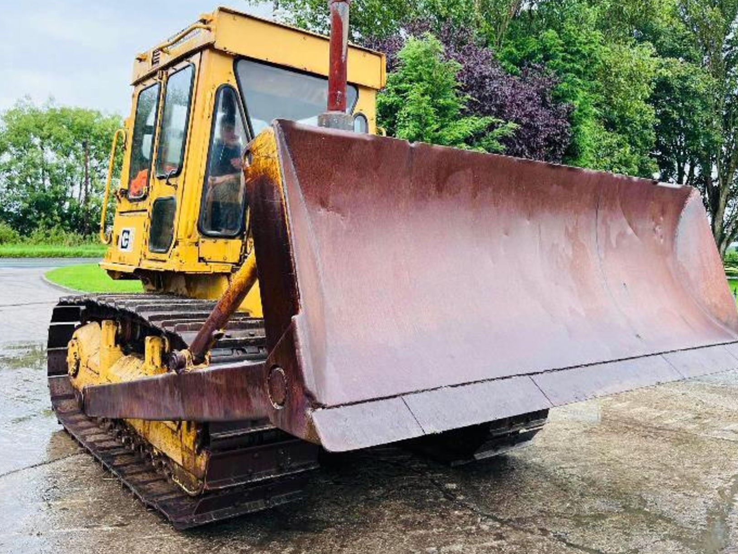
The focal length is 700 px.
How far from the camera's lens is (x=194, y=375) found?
9.08 ft

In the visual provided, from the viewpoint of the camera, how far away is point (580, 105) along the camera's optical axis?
57.8 ft

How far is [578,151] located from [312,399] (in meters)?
16.7

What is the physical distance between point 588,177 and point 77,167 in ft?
183

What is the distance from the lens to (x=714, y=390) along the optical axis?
704 centimetres

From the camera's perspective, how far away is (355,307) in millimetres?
2396

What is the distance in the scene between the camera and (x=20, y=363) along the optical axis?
8166 millimetres

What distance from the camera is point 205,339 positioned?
284 cm

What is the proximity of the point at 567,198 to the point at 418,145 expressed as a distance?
100cm

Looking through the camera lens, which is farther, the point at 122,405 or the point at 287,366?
the point at 122,405

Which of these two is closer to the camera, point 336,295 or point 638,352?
point 336,295

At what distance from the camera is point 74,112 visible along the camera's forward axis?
54909mm

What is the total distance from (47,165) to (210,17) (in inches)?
2128

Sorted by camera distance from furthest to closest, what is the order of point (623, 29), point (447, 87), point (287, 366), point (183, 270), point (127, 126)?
point (623, 29), point (447, 87), point (127, 126), point (183, 270), point (287, 366)

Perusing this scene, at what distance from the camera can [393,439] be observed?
6.91 feet

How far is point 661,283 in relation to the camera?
363 cm

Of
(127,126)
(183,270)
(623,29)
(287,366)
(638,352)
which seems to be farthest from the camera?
(623,29)

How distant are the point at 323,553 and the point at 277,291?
152cm

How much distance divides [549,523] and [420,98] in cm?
1099

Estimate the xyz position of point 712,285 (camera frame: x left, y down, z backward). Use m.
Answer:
(-1.89, 0.05, -3.79)

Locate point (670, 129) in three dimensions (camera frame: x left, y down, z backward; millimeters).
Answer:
(-11026, -5390, -25194)

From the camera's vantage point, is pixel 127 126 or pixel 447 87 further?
pixel 447 87

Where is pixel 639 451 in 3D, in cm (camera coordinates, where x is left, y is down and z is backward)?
(-186, 120, -478)
